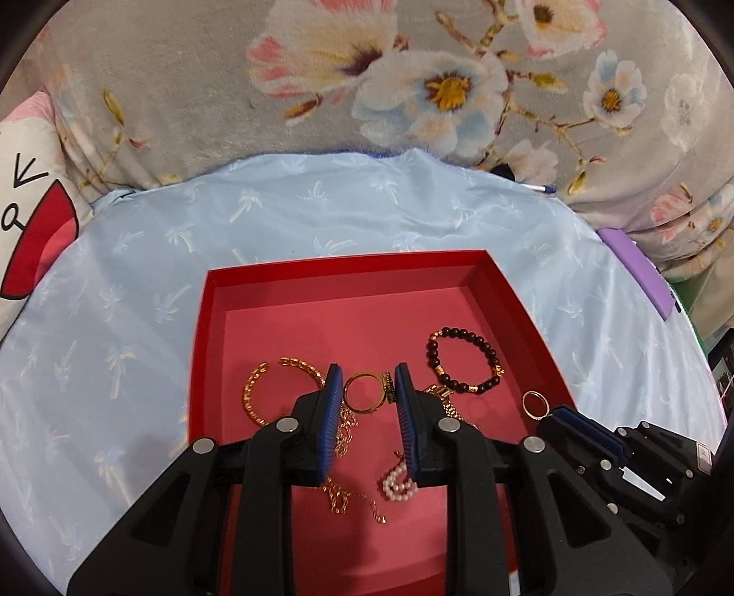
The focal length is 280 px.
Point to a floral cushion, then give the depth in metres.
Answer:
(412, 82), 0.288 metres

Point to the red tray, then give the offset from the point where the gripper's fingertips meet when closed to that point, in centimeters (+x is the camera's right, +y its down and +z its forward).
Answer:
(348, 275), offset (-1.5, -5.3, 9.8)

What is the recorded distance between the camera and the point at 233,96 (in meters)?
0.266

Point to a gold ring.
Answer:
[365,397]

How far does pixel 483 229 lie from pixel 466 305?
12.3cm

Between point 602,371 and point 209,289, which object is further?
point 602,371

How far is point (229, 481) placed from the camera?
63 mm

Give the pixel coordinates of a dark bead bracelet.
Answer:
(463, 361)

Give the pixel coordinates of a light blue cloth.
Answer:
[321,206]

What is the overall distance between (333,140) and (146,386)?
1.249 feet

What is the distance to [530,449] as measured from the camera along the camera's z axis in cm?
6.1

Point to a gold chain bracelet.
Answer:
(252, 389)

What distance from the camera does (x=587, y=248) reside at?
37.5cm

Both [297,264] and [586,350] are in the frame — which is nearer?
[297,264]

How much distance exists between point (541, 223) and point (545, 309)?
151 millimetres

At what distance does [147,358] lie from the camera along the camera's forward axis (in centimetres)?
18.3

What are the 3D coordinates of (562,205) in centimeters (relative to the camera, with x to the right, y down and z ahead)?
(34.3, -16.2, 39.0)

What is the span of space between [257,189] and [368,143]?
17.8cm

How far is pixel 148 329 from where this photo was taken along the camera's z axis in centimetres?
19.8

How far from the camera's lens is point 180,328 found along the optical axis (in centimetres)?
20.6

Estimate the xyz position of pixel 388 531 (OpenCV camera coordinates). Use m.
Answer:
(0.014, 0.147, 0.132)

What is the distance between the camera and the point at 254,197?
305mm

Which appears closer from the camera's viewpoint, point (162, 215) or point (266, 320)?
point (266, 320)
